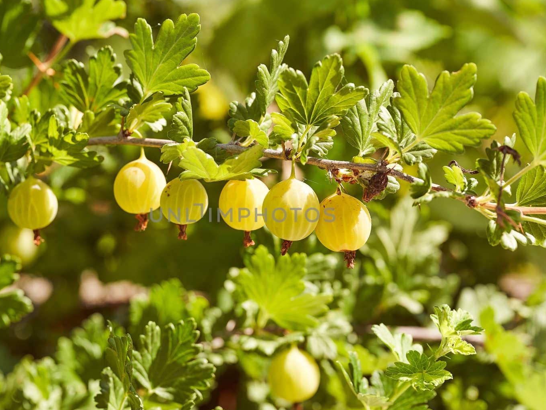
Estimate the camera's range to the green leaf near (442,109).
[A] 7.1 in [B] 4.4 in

A

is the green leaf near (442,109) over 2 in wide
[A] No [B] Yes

A

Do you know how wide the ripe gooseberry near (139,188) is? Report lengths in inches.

0.6 in.

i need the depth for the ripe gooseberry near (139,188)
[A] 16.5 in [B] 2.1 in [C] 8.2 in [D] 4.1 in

C

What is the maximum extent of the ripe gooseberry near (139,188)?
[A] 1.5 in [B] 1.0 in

B

